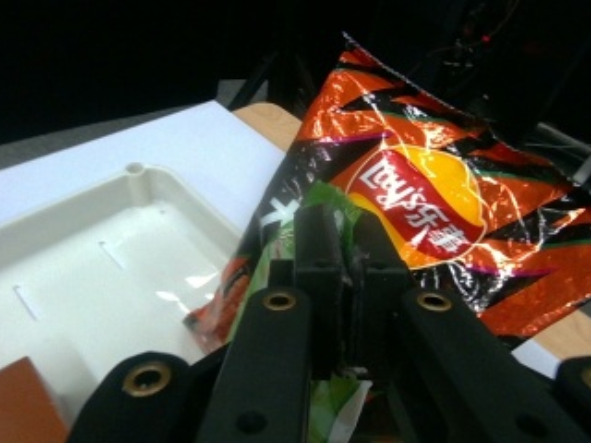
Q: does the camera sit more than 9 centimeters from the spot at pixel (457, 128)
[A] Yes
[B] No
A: A
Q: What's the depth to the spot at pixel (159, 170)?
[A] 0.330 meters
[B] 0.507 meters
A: A
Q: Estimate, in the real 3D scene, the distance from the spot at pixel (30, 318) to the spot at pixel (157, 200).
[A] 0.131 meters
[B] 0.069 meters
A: A
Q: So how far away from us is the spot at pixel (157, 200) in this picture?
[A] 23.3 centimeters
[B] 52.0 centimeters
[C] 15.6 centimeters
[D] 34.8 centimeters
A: D
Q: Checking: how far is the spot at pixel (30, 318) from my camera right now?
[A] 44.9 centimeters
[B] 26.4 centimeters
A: B
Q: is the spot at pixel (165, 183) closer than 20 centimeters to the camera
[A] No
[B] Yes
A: A
